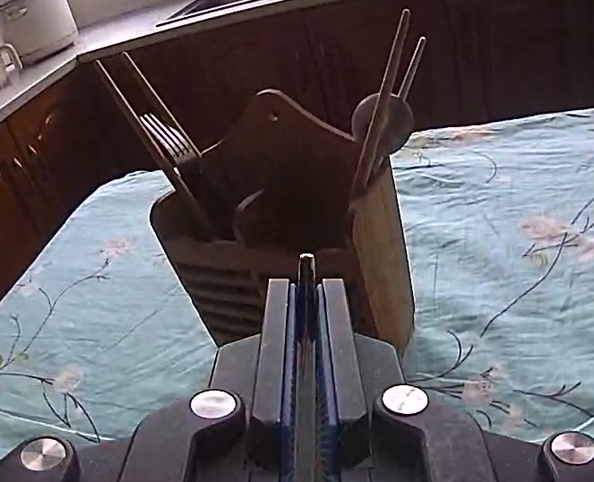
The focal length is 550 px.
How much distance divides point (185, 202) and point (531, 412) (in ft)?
0.80

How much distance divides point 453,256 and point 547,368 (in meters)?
0.13

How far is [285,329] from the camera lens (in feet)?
0.34

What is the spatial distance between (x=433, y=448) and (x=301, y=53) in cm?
124.1

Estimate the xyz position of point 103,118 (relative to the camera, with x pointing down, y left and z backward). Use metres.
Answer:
(-0.336, 0.555, -1.478)

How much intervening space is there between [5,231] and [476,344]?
3.730 feet

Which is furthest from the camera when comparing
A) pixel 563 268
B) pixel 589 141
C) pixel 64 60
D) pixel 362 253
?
pixel 64 60

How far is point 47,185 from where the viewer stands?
4.233 feet

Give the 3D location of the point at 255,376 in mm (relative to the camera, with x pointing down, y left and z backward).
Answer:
(22, 6, -85)

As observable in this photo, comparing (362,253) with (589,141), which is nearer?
(362,253)

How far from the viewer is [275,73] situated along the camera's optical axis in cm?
126.7

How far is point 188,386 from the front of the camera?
380mm

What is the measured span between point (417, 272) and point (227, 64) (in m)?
1.02

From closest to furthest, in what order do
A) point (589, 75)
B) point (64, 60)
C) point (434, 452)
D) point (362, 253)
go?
1. point (434, 452)
2. point (362, 253)
3. point (589, 75)
4. point (64, 60)

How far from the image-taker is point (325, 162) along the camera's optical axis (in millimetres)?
317

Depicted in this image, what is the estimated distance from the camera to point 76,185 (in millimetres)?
1392

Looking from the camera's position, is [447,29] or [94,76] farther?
[94,76]

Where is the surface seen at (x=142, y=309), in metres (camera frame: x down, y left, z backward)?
(0.062, 0.132, -0.462)

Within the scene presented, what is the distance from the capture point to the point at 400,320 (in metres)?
0.34

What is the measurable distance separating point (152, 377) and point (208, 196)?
146 mm

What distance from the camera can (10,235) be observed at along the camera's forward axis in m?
1.17

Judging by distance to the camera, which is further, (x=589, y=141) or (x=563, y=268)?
(x=589, y=141)

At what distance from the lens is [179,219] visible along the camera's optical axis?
0.34m
